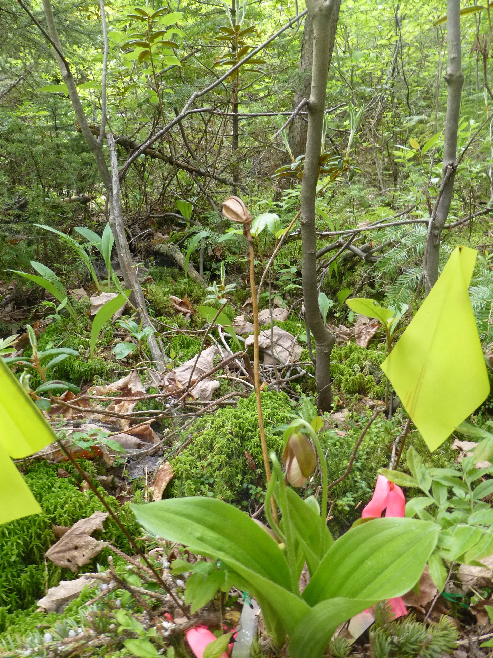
Which one is deeper in the image, the pink plastic ribbon located at x=392, y=508 or the broad green leaf located at x=230, y=549?
(A) the pink plastic ribbon (B) the broad green leaf
(A) the pink plastic ribbon
How far away from the viewer does the thin tree trunk located at x=125, y=249 sit?
(A) 3233 mm (B) 545 mm (C) 1786 mm (D) 987 mm
(D) 987 mm
How wide is the thin tree trunk located at x=125, y=249 where the fingers would close on it?
25 mm.
How much distance lies between the pink plastic ribbon located at x=392, y=508 and the broad green leaf located at x=230, y=549, point to point?
(A) 320 mm (B) 629 mm (C) 83 mm (D) 163 mm
(D) 163 mm
